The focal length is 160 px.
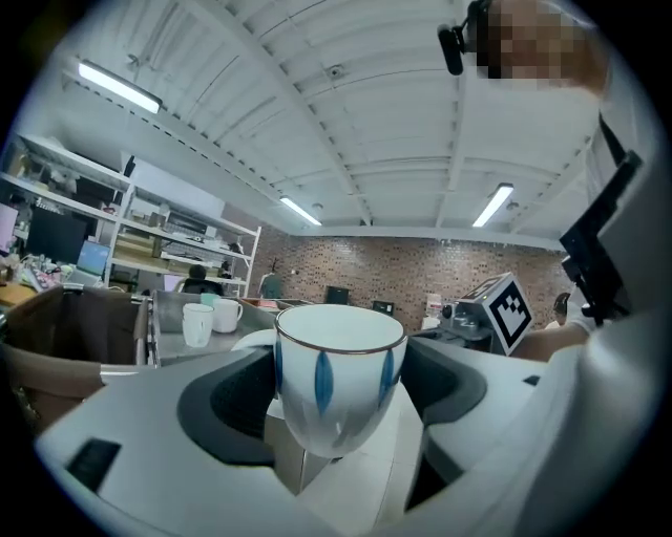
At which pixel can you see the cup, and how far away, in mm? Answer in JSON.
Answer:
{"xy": [338, 372], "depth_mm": 59}

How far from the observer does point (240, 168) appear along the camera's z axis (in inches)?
83.83

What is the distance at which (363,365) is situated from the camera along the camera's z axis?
0.059 metres

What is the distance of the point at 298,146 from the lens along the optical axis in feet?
5.771

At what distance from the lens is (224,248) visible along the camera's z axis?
211.5 centimetres

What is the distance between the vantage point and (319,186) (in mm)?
2654

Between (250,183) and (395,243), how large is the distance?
312.7cm

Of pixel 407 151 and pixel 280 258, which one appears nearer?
pixel 407 151

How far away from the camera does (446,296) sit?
9.097 ft

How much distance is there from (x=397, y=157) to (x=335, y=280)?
282.1cm

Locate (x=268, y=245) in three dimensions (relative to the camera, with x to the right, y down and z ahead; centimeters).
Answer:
(-227.8, -69.5, 486.8)

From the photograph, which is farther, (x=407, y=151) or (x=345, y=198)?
(x=345, y=198)

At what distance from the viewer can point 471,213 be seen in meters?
2.462

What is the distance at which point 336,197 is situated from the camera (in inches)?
116.75

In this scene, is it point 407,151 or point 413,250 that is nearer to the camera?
point 407,151

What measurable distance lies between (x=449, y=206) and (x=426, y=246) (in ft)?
3.124

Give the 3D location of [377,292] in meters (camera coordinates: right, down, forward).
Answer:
(0.850, 0.542, 3.356)

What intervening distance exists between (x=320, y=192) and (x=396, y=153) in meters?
1.583
